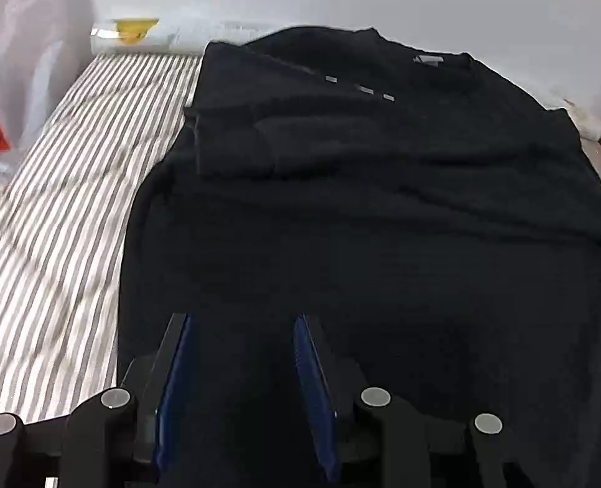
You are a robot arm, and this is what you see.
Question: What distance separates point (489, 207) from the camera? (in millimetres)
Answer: 301 millimetres

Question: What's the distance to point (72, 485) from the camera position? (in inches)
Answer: 1.8 inches

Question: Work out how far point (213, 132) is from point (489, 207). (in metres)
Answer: 0.236 metres

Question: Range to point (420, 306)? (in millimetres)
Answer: 228 millimetres

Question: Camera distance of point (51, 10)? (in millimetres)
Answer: 325 millimetres

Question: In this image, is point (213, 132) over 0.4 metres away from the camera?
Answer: no

